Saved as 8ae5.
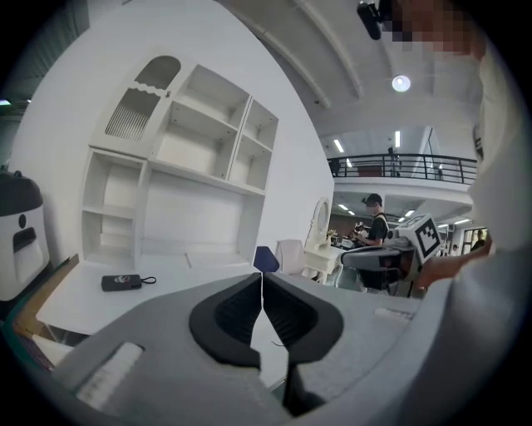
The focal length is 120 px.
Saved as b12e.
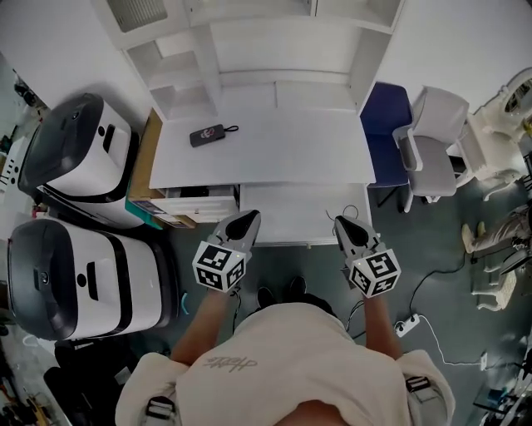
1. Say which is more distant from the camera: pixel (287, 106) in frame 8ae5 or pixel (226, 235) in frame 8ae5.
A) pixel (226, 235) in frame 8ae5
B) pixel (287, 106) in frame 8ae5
B
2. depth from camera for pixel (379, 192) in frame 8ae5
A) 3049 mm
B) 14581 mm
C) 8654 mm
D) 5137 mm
A
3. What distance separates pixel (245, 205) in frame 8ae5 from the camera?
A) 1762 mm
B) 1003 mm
B
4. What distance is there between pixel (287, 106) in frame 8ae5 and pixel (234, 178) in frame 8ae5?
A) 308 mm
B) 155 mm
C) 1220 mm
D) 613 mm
C
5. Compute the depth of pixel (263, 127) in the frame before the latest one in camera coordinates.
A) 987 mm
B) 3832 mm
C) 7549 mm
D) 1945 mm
A
